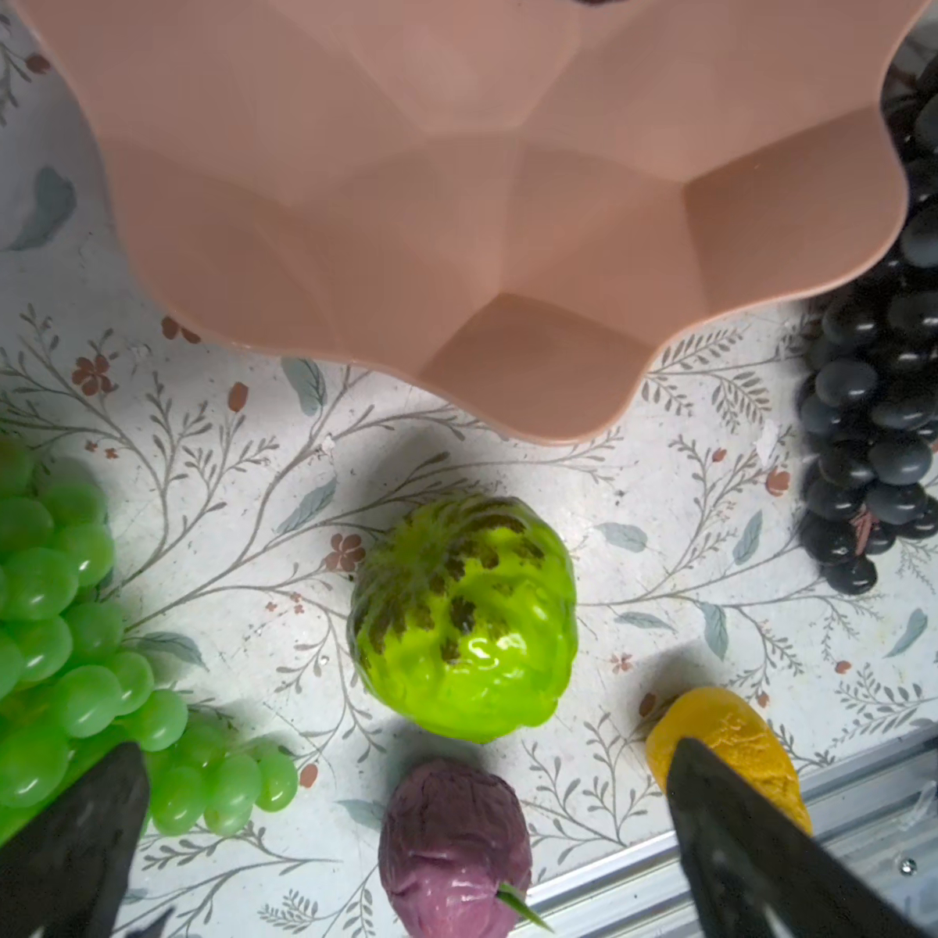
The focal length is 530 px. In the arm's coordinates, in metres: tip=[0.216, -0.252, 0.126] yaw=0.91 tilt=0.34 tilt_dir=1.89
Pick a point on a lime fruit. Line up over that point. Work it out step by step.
Lime fruit: at (465, 618)
Going straight down, the gripper lands at: (362, 610)
Gap right in the picture ≈ 0.026 m
Gap up in the picture ≈ 0.004 m
Picture right, in the arm's axes = (cos(yaw), sin(yaw)) = (cos(0.91), sin(0.91)) = (0.614, 0.790)
Picture up, in the arm's axes = (-sin(yaw), cos(yaw)) = (-0.790, 0.614)
Move = gap right × picture right + gap up × picture up = 0.026 × (0.614, 0.790) + 0.004 × (-0.790, 0.614) = (0.013, 0.023) m
Goal = tip + move = (0.216, -0.252) + (0.013, 0.023) = (0.229, -0.229) m
Distance to move = √(0.013² + 0.023²) = 0.026 m
Lined up to begin with (within 0.02 m)? 0.026 ≥ 0.02, so no
